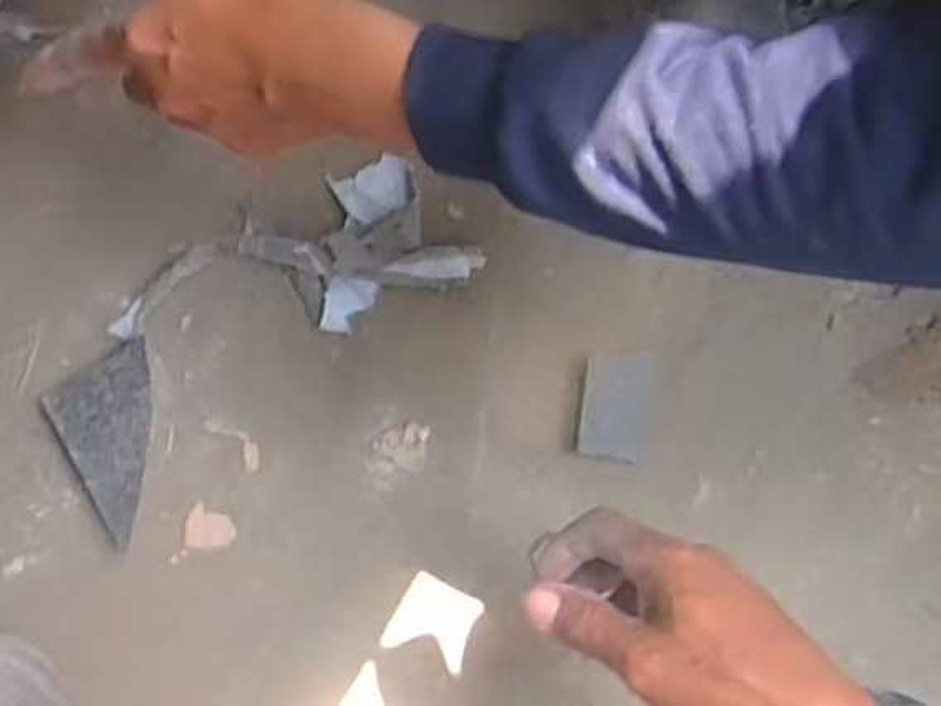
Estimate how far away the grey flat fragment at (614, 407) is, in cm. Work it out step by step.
Edge pixels: (621, 353), (607, 458)
Actual span: about 7.1 cm
Span in pixels = sqrt((621 - 607)^2 + (458 - 353)^2) = 106 px
Focal length: about 960 px
Distance from the camera = focal length * actual span / span in pixels = 960 * 7.1 / 106 = 64.3 cm
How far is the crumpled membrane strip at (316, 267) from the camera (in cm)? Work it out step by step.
Edge pixels: (107, 331), (419, 202)
Actual span: about 20.9 cm
Span in pixels = sqrt((419 - 107)^2 + (331 - 202)^2) = 338 px
Distance from the camera = focal length * actual span / span in pixels = 960 * 20.9 / 338 = 59.4 cm
